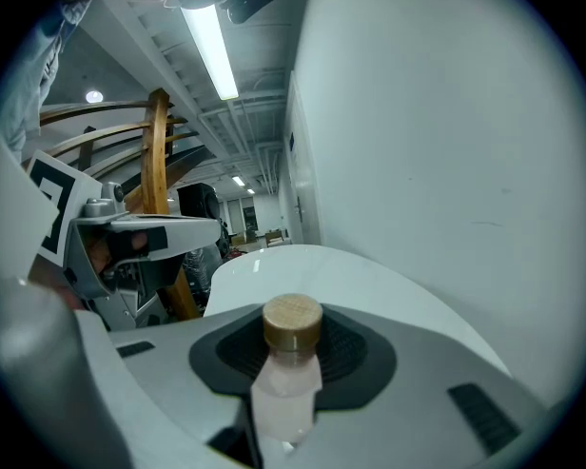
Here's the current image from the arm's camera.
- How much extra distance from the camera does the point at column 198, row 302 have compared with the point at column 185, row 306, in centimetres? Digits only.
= 34.0
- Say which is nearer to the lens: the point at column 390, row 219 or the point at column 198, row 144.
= point at column 390, row 219
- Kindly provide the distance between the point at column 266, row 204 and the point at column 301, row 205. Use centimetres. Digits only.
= 208.6
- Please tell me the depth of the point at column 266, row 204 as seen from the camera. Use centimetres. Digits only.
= 322.4
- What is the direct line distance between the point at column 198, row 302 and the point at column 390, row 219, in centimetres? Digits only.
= 138.9
